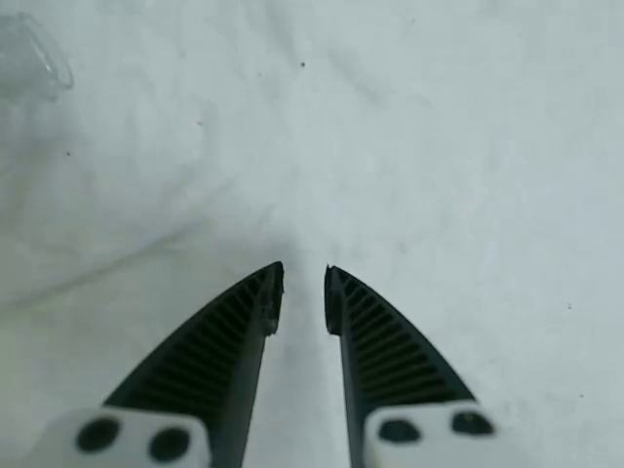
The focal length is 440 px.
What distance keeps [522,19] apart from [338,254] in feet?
0.325

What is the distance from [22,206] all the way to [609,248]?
20.0cm

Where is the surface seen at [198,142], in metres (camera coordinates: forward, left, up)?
(0.142, 0.040, 0.029)

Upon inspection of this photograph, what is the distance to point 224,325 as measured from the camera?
103 mm

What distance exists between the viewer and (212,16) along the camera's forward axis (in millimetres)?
136

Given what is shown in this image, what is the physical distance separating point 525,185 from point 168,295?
0.129 metres

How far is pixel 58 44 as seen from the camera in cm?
13.2

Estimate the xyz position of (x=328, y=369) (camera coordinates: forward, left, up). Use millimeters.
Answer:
(156, -2, -48)

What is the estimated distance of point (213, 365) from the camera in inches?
3.57

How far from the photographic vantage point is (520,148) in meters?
0.154

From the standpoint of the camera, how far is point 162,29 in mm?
135

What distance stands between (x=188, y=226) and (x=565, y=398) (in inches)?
6.03

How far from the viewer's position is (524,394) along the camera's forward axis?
16.6 centimetres

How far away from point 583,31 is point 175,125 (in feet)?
0.461

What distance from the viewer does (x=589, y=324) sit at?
0.164 metres

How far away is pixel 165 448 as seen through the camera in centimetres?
7.0

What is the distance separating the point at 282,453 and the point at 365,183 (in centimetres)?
10.2

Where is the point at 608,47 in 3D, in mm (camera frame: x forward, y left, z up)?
(152, -100, 65)
